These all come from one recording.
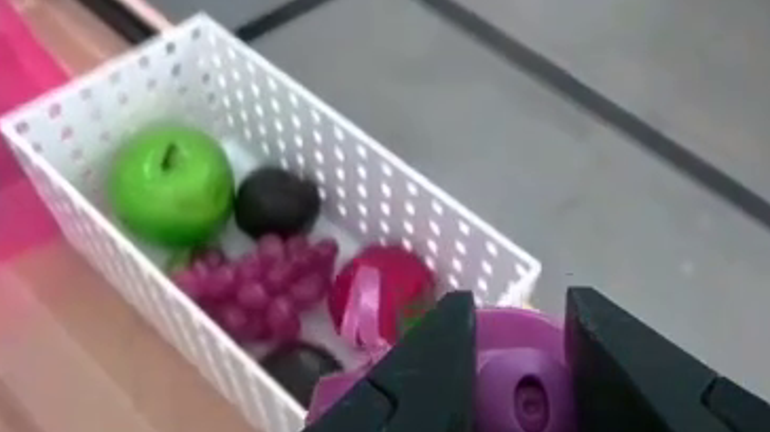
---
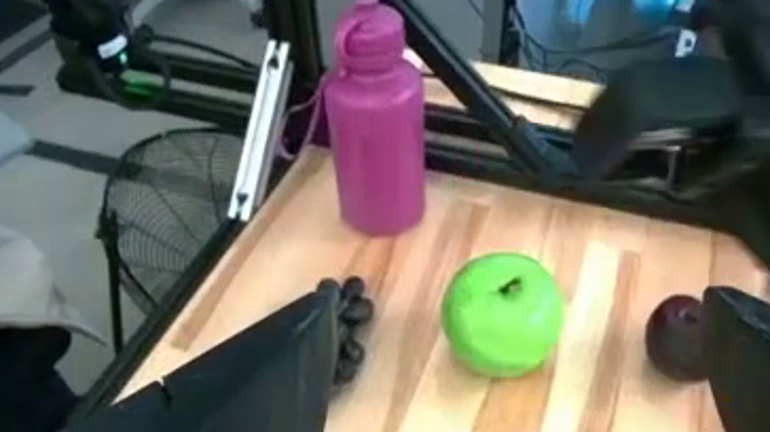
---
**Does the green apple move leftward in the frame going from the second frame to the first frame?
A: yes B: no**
A

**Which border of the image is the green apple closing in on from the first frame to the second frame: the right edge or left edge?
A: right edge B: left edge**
A

